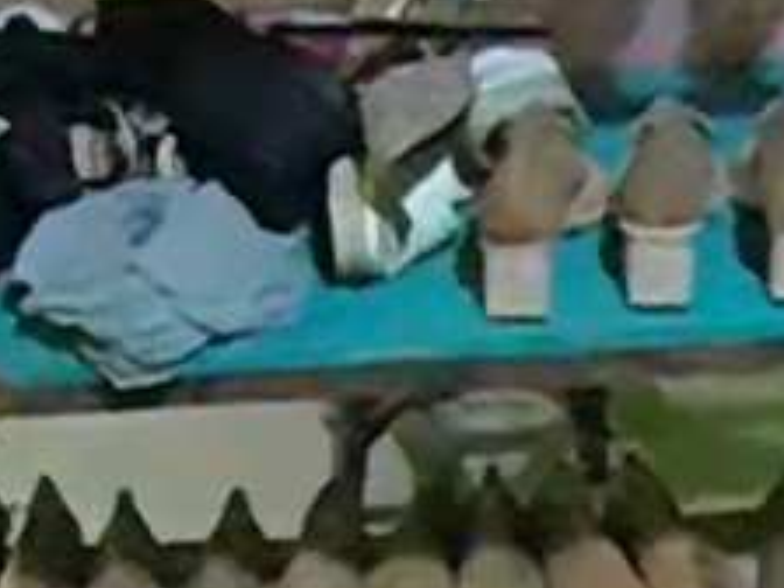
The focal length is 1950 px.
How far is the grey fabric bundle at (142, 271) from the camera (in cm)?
143.1
